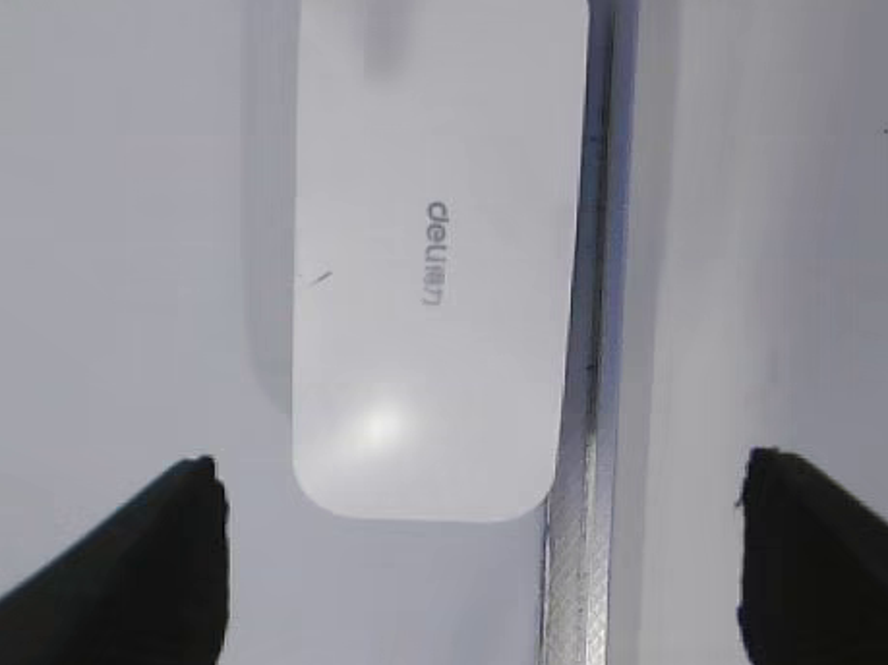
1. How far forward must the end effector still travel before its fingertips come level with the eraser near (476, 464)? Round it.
That'd be 3 in.
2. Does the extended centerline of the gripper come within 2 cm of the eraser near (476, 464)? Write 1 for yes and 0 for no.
0
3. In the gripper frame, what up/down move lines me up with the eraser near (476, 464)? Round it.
Move 2 in down.
